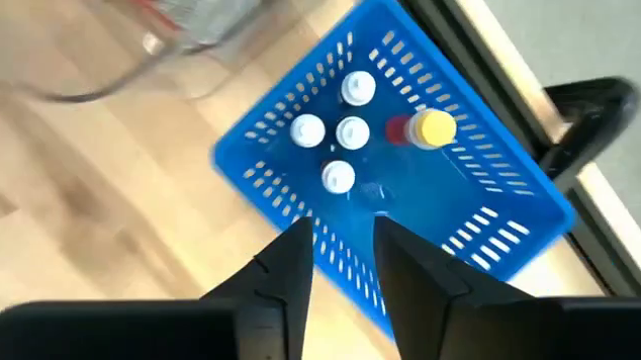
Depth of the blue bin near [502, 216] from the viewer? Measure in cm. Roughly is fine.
21

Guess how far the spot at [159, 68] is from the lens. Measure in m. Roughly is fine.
0.20

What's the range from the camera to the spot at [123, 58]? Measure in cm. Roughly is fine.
20

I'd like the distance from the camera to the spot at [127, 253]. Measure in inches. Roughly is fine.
9

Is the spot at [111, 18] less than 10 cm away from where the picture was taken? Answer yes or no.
no

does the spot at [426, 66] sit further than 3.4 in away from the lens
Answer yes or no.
yes

